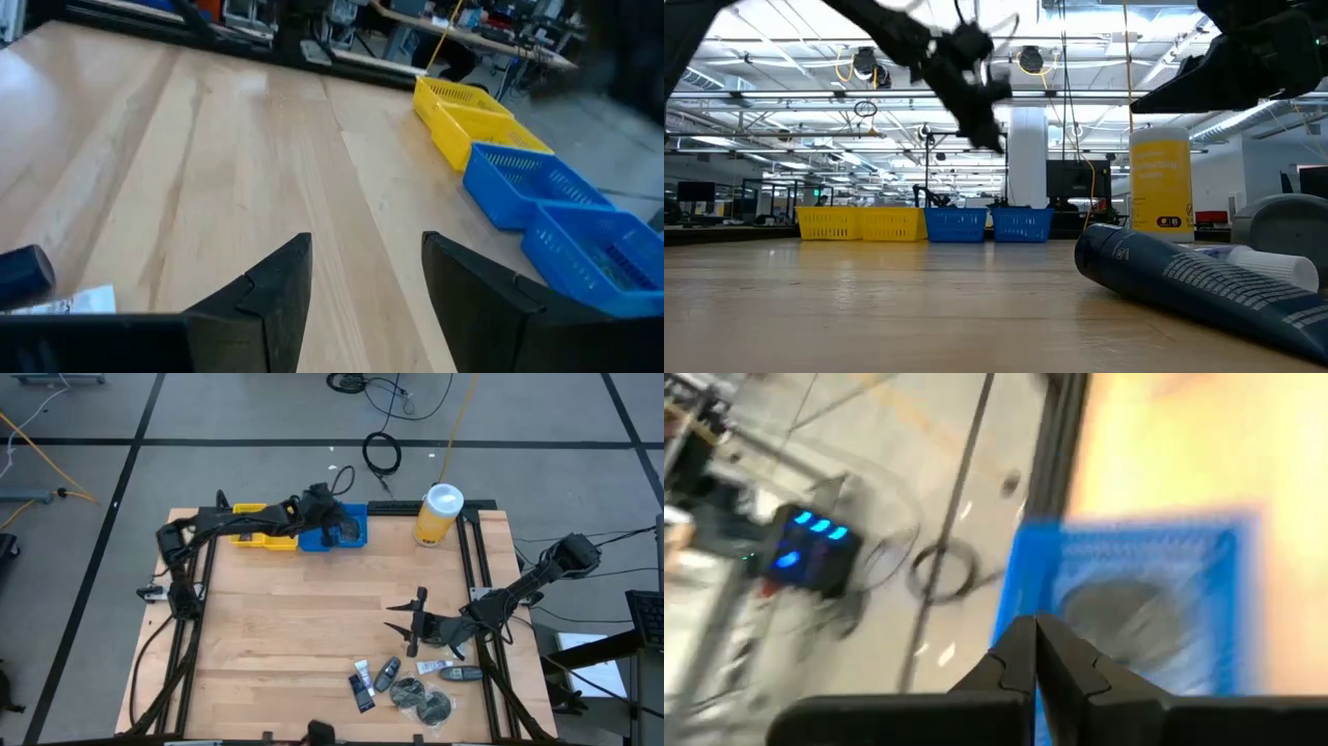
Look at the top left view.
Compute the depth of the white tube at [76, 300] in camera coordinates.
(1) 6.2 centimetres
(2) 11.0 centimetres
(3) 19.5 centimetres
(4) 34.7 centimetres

3

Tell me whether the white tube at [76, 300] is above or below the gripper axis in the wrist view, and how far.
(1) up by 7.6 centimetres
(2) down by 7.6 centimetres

2

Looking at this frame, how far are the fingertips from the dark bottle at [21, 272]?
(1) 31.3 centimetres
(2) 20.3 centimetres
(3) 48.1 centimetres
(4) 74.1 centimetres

2

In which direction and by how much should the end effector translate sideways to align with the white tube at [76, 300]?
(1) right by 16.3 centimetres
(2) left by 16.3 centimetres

2

